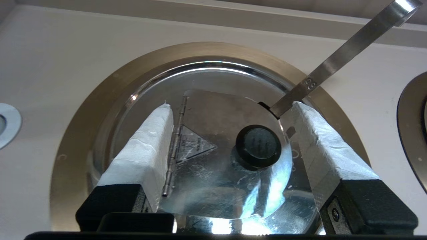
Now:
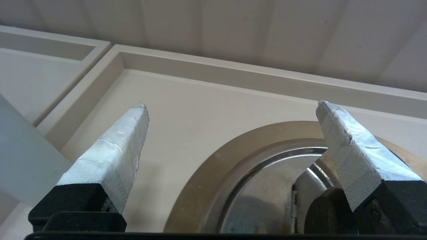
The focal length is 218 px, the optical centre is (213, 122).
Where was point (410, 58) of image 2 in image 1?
out of view
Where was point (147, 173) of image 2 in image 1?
[53, 100]
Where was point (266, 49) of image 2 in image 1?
out of view
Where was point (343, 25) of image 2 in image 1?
out of view
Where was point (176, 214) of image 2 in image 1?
[77, 125]
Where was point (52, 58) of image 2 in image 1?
out of view
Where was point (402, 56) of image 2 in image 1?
out of view
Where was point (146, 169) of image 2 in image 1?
[52, 97]
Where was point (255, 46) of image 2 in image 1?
out of view
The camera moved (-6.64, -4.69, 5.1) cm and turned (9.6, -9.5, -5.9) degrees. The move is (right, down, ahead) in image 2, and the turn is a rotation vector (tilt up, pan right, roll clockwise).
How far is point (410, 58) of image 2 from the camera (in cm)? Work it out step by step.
In image 1: out of view, so can't triangulate
Depth ≈ 25.3 cm
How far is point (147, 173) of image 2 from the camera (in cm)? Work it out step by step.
In image 1: (53, 100)
Lens distortion: small
Without the rotation = (53, 100) rotated by (-9.6, 9.5, 5.9) degrees = (105, 124)
Parallax in y = 124 - 173 = -49 px
Pixels from centre = 124 - 122 = 2 px
Depth = (focal length * move down - pixels from centre * move ahead) / parallax = (218 * (-4.69) - 2 * 5.1) / (-49) = (-1022.42 - 10.2) / (-49) = -1032.62 / (-49) = 21.1 cm
